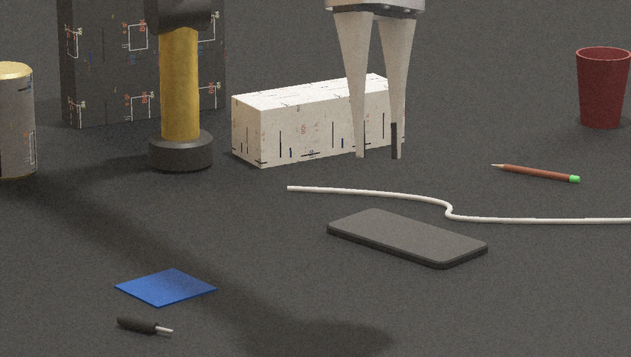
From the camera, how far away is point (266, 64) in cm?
246.6

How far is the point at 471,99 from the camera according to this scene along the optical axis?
2297 millimetres

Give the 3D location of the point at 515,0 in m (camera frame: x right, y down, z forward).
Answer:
(0.320, -0.286, 2.845)

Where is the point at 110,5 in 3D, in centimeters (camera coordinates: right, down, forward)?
(-24.8, -20.9, 214.5)

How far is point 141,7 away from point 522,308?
2.442 feet

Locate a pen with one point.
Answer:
[539,172]

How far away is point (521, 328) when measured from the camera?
5.210ft

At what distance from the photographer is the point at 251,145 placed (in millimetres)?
2033

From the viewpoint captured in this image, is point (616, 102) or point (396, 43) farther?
point (616, 102)

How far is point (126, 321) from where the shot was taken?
1.584 m

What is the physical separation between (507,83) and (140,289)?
84.8 cm

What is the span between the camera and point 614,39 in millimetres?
2602

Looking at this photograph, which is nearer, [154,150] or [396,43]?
[396,43]

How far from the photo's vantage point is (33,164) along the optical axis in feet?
6.558

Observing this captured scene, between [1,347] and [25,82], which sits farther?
[25,82]

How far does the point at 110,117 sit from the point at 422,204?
474mm

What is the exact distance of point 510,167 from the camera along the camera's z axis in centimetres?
200.9

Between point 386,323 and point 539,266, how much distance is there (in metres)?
0.208
